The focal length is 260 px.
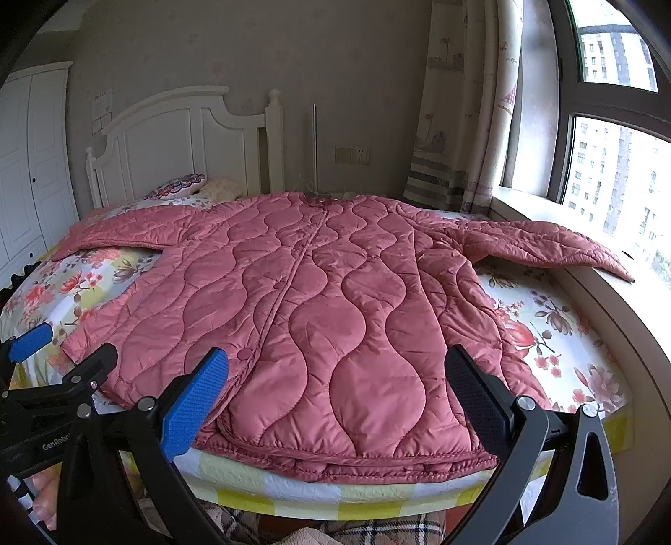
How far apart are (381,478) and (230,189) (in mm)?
1312

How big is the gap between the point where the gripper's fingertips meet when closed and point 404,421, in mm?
92

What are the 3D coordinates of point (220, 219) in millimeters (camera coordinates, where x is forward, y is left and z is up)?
(488, 237, 119)

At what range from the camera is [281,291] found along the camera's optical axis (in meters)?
0.297

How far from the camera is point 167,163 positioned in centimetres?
115.2

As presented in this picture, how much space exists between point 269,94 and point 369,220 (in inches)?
39.49

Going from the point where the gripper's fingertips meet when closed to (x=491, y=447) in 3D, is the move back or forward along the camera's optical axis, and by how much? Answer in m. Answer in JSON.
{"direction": "back", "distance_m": 0.072}

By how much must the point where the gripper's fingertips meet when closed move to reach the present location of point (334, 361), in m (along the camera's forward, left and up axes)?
(0.081, 0.002, -0.034)

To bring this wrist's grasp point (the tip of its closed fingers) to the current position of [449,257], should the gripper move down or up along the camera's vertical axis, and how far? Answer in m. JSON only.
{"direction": "up", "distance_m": 0.066}

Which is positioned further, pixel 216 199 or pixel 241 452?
pixel 216 199

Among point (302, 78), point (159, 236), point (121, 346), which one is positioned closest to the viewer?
point (121, 346)

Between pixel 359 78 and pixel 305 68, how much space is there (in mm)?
263

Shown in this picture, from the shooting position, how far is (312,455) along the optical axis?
0.150 metres

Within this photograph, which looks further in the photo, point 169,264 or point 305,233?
point 305,233

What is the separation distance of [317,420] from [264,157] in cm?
129.5

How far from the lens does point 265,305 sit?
0.905 ft

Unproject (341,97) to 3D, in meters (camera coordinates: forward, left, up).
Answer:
(1.035, -0.027, 0.870)

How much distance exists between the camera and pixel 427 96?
32.06 inches

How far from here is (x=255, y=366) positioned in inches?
7.98

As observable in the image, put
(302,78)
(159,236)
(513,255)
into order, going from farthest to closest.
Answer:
(302,78) → (159,236) → (513,255)

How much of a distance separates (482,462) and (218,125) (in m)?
1.508

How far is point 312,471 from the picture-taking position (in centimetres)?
14.7

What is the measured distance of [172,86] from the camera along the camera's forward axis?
0.913 meters

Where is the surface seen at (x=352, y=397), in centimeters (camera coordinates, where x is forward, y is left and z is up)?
(18.1, -1.3, -9.0)

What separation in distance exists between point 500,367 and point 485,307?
8.5 cm

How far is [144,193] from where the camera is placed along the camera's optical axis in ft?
4.049
